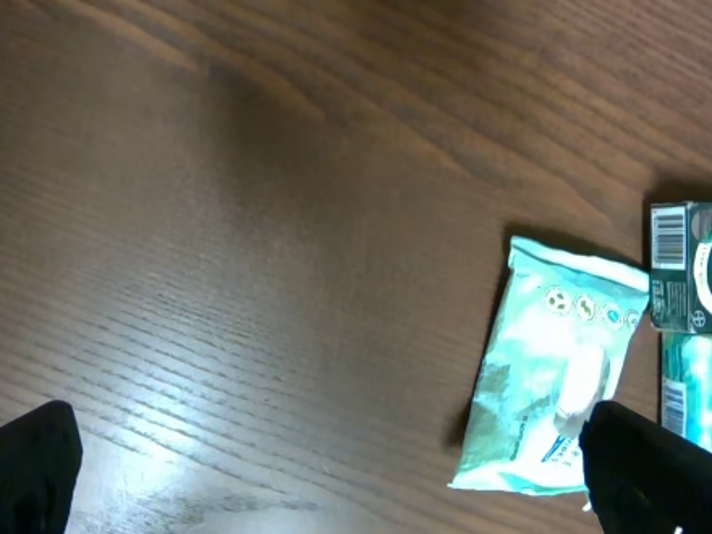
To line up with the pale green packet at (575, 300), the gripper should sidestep right.
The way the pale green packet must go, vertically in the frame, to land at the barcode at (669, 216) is up.
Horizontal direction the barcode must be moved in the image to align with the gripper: left.
